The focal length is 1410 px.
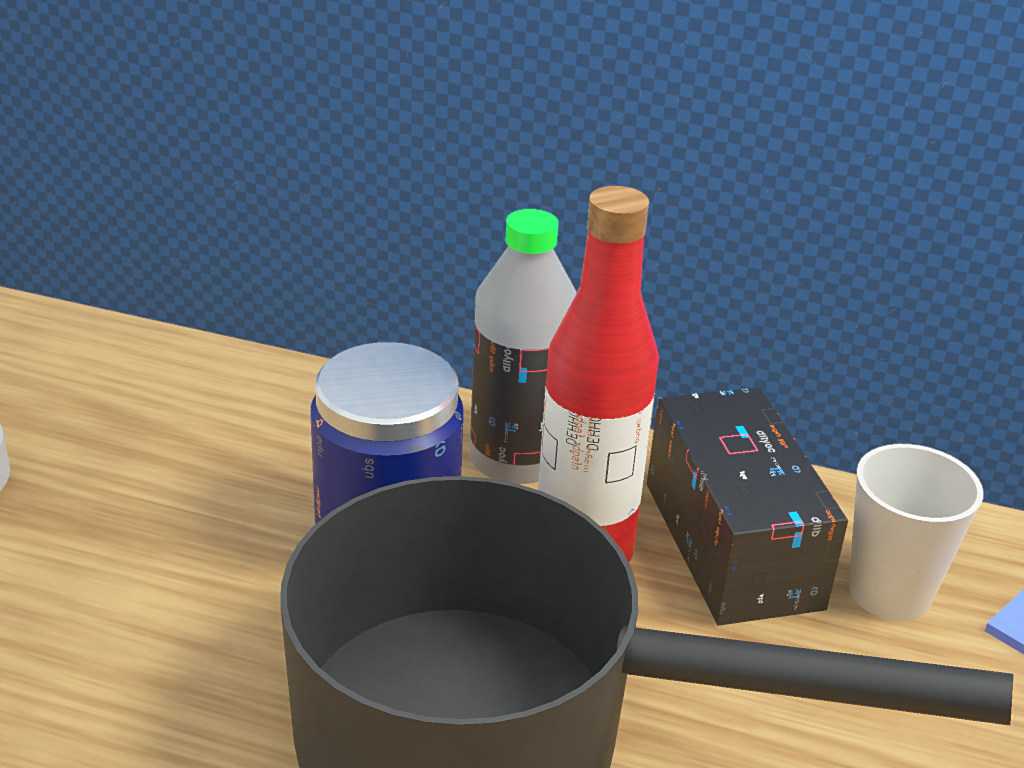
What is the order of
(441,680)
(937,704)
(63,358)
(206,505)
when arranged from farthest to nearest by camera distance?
(63,358) > (206,505) > (441,680) > (937,704)

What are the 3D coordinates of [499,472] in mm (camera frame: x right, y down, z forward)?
(-8, 56, 888)

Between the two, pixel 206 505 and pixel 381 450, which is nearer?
pixel 381 450

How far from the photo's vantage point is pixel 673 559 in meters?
0.838

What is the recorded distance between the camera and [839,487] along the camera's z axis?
2.963ft

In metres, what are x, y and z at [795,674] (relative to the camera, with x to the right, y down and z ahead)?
(0.125, 0.128, 0.622)

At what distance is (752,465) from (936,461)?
0.104 meters

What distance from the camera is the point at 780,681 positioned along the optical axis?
62.5 cm

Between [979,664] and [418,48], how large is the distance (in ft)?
2.355

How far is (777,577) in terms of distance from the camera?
0.782 m

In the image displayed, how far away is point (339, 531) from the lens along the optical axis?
72.0 cm

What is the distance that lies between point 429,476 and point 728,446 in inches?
6.97

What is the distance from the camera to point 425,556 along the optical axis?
764mm

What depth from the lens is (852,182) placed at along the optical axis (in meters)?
1.173

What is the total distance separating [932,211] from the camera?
116.6 centimetres

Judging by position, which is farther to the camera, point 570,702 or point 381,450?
point 381,450

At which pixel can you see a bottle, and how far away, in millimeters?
(516,348), 833 millimeters

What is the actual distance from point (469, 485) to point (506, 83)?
57.2cm
